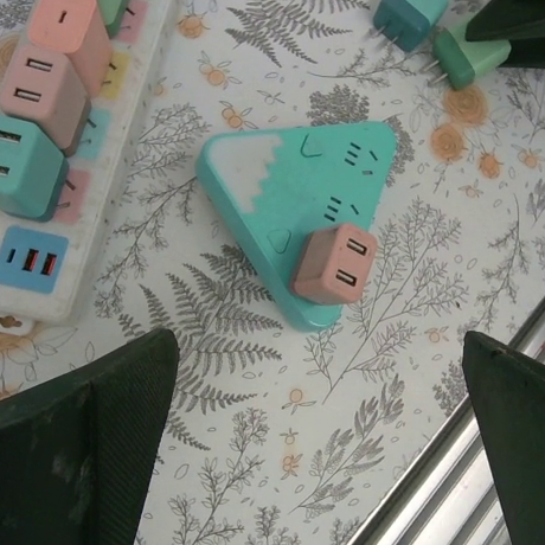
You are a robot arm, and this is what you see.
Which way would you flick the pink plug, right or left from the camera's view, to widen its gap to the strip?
Right.

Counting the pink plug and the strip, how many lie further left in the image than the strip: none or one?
None.

